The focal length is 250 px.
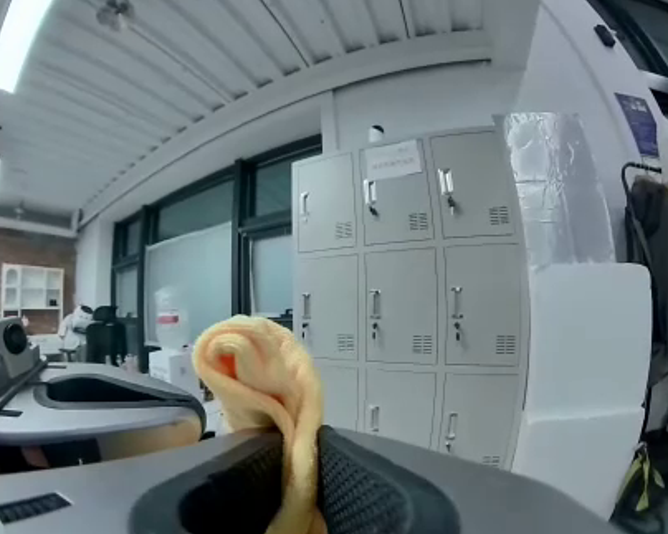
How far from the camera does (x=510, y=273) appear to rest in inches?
32.41

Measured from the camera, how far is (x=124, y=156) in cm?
222.3

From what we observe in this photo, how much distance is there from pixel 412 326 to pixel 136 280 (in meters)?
3.587

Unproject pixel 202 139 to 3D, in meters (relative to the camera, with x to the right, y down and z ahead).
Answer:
(-1.174, -1.226, 2.053)

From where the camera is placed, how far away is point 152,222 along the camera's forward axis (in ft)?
9.632

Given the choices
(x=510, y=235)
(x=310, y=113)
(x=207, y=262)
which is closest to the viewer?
(x=510, y=235)

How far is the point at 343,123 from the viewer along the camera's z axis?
1.675 m

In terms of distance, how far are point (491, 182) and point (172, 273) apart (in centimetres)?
300.1

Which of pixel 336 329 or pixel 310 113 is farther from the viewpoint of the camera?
pixel 310 113

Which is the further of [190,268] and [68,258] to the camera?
[68,258]

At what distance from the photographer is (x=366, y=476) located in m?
0.064

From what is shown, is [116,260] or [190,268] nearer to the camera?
[190,268]

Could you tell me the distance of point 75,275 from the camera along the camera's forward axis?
319.0cm

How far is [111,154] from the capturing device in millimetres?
2124

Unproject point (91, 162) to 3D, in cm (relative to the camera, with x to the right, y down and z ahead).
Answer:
(-280.3, -138.0, 212.3)

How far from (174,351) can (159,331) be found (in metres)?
0.216

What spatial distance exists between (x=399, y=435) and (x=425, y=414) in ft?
0.472

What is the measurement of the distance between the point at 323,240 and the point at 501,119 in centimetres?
96.1

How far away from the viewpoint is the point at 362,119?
162.6 cm

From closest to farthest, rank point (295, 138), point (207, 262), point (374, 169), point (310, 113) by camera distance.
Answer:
1. point (374, 169)
2. point (310, 113)
3. point (295, 138)
4. point (207, 262)

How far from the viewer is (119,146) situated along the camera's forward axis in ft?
6.702

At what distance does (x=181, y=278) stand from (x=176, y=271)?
0.425ft

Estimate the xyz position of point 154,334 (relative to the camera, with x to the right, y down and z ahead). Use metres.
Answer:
(-2.223, 0.802, 2.557)
